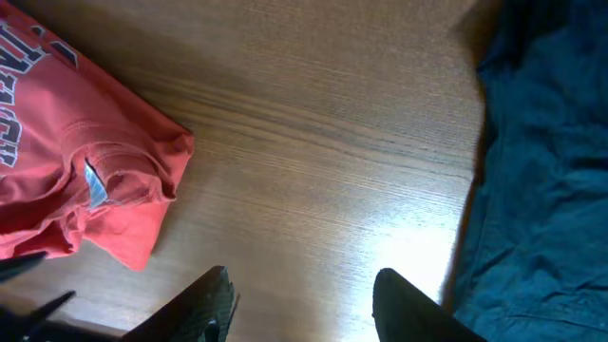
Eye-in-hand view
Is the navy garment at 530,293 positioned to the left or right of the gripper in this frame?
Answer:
right
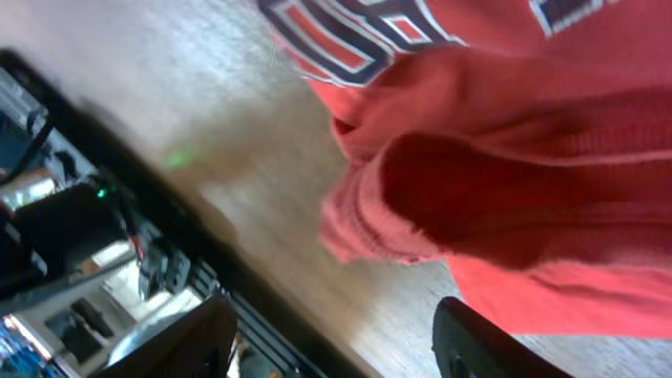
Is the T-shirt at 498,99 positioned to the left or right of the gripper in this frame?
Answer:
right
